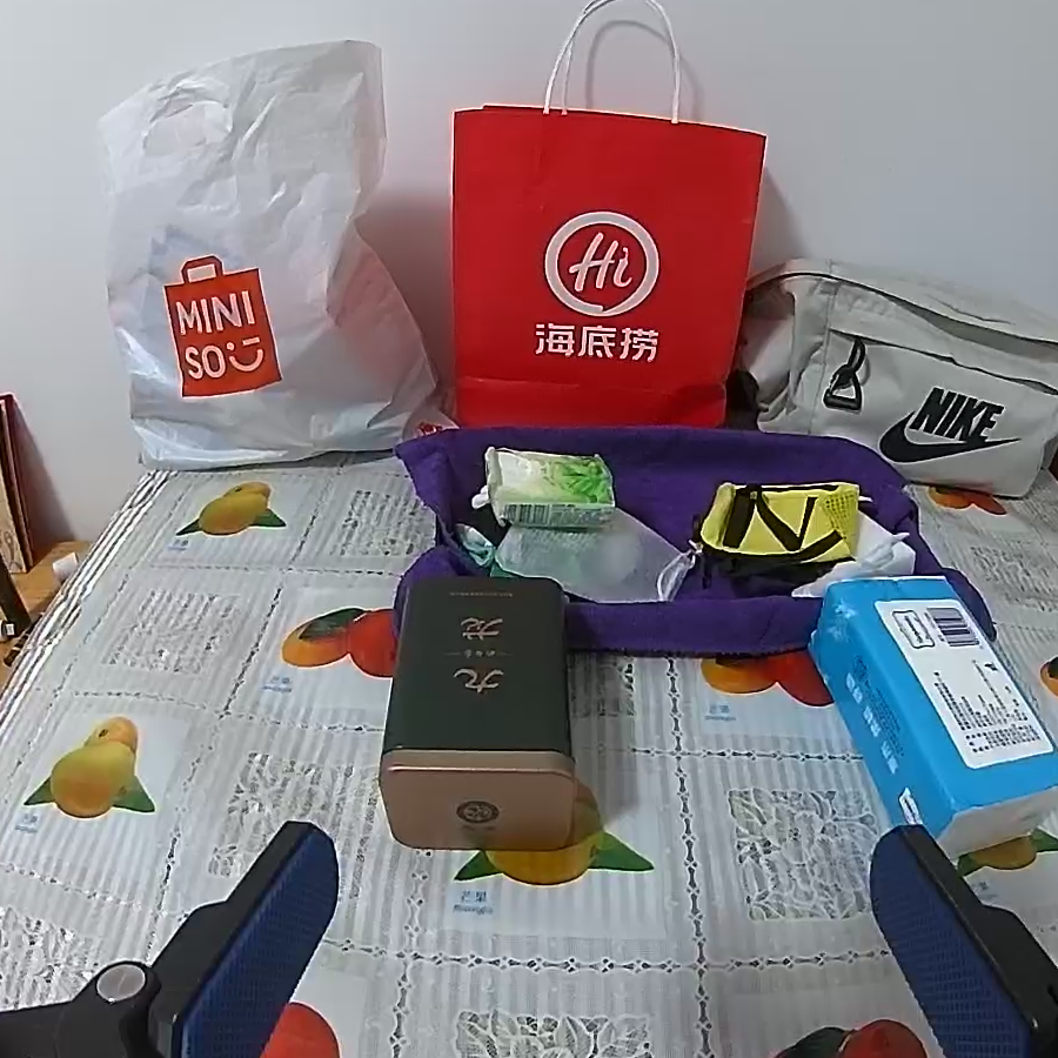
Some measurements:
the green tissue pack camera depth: 41.9 centimeters
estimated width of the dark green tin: 7.7 centimeters
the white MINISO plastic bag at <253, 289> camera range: 40.1 centimeters
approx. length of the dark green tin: 13.3 centimeters
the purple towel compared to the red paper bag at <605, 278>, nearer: the purple towel
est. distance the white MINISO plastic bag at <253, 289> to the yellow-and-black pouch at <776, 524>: 38.4 centimeters
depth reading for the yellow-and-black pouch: 45.5 centimeters
